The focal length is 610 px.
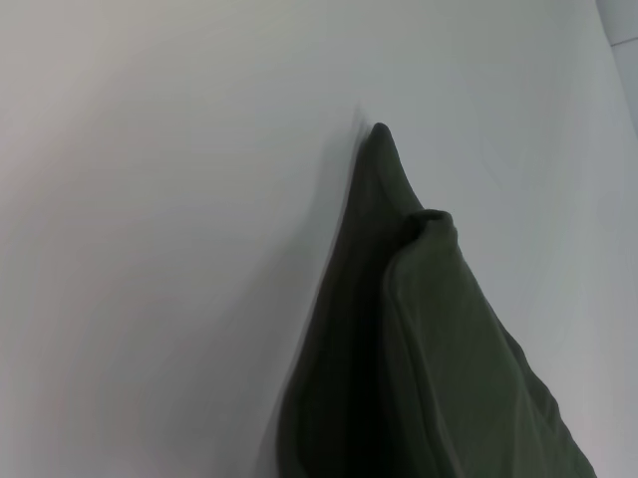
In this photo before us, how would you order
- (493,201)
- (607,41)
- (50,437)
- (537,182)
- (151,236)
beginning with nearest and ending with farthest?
1. (50,437)
2. (151,236)
3. (493,201)
4. (537,182)
5. (607,41)

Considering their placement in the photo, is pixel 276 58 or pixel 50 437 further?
pixel 276 58

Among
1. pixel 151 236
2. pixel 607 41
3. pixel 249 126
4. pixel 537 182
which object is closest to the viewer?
pixel 151 236

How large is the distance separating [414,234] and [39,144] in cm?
16.1

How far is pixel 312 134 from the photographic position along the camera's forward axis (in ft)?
0.78

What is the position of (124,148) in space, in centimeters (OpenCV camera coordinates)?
(-5.0, -2.5, 16.3)

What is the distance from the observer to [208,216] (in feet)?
0.61

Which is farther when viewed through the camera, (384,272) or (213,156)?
(384,272)

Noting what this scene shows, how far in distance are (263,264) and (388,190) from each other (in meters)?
0.08

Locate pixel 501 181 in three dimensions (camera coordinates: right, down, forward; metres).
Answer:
(0.128, -0.041, 0.413)

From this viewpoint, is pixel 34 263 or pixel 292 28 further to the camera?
pixel 292 28

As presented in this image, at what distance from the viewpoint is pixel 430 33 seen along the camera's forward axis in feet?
1.13

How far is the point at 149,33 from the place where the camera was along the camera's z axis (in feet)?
0.58

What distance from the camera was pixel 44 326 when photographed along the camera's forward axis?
0.453ft

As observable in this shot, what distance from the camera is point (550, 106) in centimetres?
55.0

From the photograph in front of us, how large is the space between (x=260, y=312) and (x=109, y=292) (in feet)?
0.19

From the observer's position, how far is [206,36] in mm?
195

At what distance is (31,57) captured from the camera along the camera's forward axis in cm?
14.5

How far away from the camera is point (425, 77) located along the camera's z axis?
332 mm

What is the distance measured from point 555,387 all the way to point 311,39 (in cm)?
32.3

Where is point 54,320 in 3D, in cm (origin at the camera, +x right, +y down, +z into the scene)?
(-5.9, 1.8, 14.0)

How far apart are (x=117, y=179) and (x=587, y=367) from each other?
0.49 m

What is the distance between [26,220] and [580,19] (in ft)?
2.47
